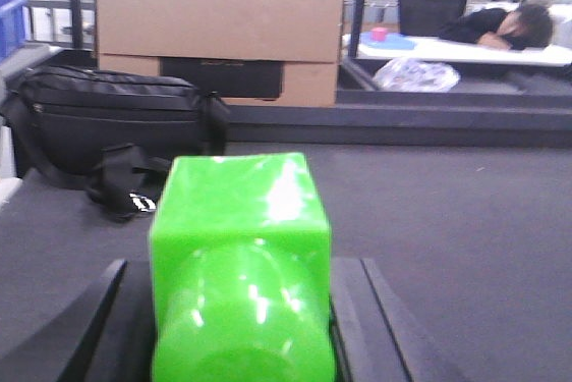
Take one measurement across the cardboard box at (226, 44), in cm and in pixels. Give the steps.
Physical size: about 43.9 cm
Opposite edges: (97, 40), (338, 49)
Size in the image = sqrt((338 - 97)^2 + (49 - 40)^2) = 241 px
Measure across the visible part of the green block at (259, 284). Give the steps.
Physical size: about 3.0 cm
Opposite edges: (154, 287), (328, 283)
Size in the image = sqrt((328 - 154)^2 + (287 - 283)^2) = 174 px
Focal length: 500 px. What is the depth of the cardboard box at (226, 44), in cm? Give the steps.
Distance from the camera = focal length * physical size / size in the image = 500 * 43.9 / 241 = 91.1 cm
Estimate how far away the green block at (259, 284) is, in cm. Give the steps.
Distance from the camera = focal length * physical size / size in the image = 500 * 3.0 / 174 = 8.6 cm
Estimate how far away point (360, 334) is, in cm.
8.4
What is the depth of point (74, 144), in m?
0.773
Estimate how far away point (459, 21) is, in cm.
241.7
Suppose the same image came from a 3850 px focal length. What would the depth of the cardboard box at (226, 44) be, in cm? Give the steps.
Distance from the camera = focal length * physical size / size in the image = 3850 * 43.9 / 241 = 701.3 cm
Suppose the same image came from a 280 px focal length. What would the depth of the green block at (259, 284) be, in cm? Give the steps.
Distance from the camera = focal length * physical size / size in the image = 280 * 3.0 / 174 = 4.8 cm
